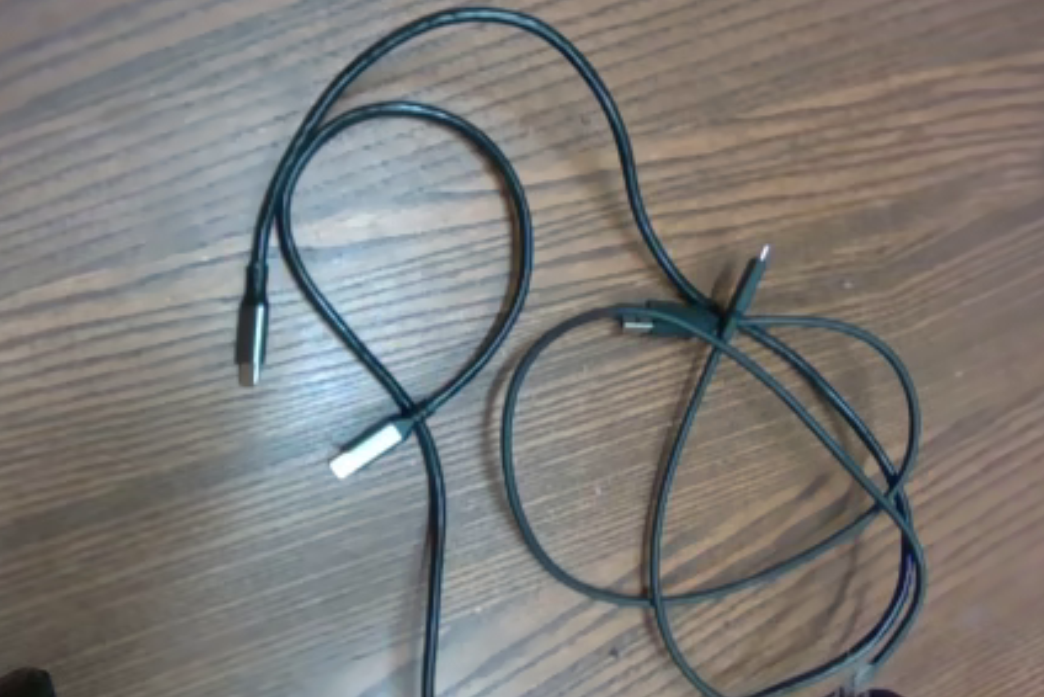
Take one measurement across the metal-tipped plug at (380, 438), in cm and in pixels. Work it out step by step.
True span ≈ 3.4 cm
Opposite edges: (331, 470), (408, 421)
Apparent span = √((408 − 331)² + (470 − 421)²) = 91 px
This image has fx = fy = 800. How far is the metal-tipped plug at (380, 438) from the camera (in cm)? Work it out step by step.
Distance from the camera = focal length × true span ÷ apparent span = 800 × 3.4 ÷ 91 = 29.9 cm
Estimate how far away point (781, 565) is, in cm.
35.6
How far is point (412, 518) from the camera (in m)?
0.310
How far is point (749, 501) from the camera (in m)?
0.351
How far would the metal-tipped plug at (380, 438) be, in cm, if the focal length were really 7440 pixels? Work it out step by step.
Distance from the camera = focal length × true span ÷ apparent span = 7440 × 3.4 ÷ 91 = 278.0 cm
